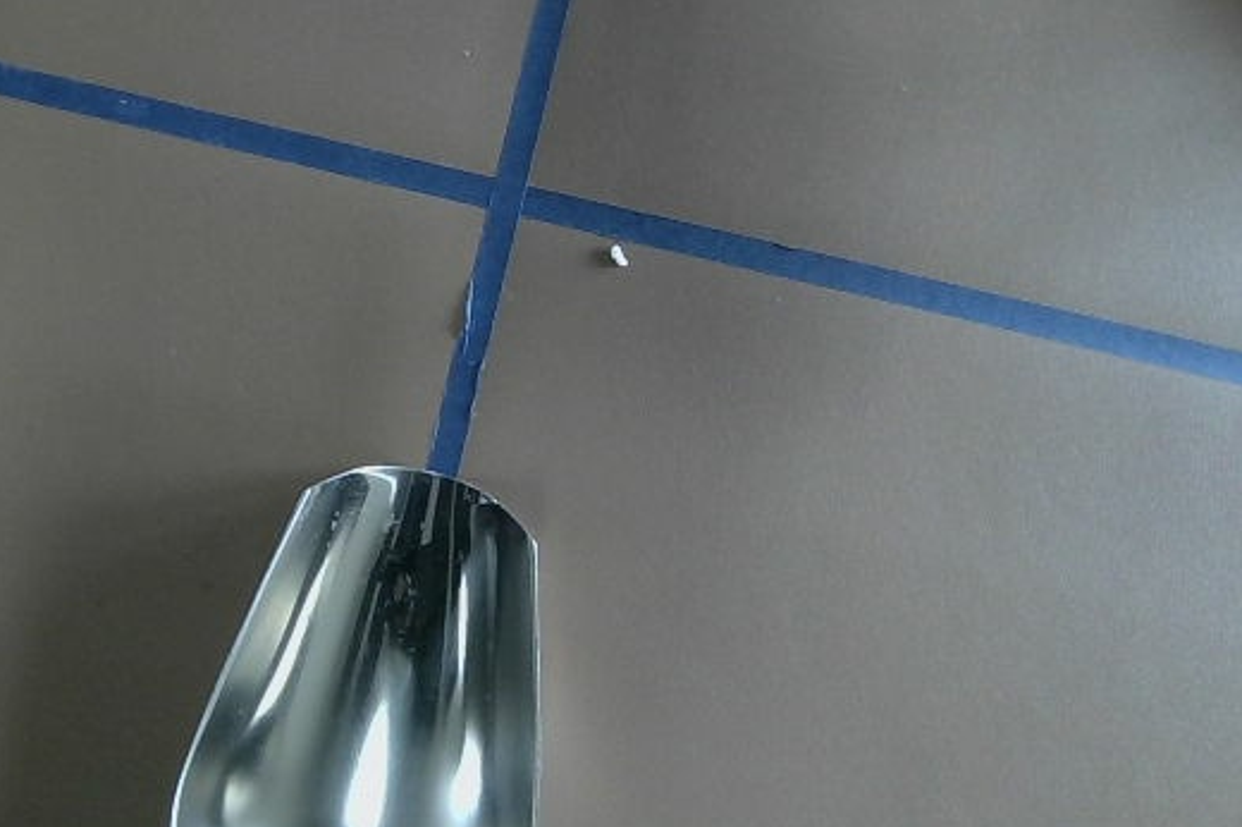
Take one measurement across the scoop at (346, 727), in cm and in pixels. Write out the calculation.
True span ≈ 9.5 cm
Edges: (199, 727), (536, 727)
Apparent span = 536 − 199 = 337 px
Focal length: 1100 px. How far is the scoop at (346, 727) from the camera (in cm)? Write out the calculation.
Depth = focal length × true span / apparent span = 1100 × 9.5 / 337 = 31.0 cm
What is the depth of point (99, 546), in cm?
33.6
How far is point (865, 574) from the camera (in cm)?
34.0
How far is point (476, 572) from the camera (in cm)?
32.9
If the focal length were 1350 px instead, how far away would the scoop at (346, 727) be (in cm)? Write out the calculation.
Depth = focal length × true span / apparent span = 1350 × 9.5 / 337 = 38.1 cm
